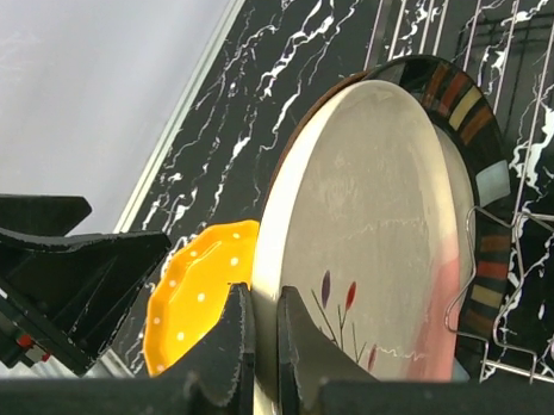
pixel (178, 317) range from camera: 18 inches
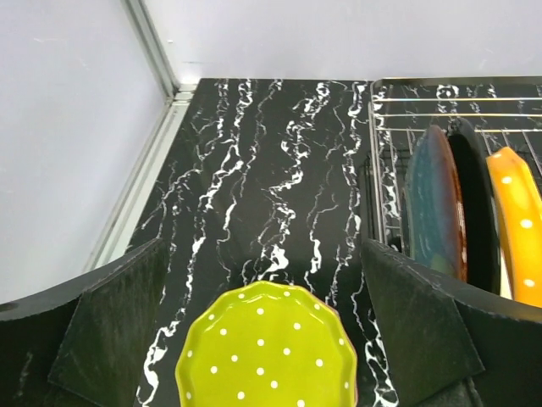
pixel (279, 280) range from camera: 18 inches
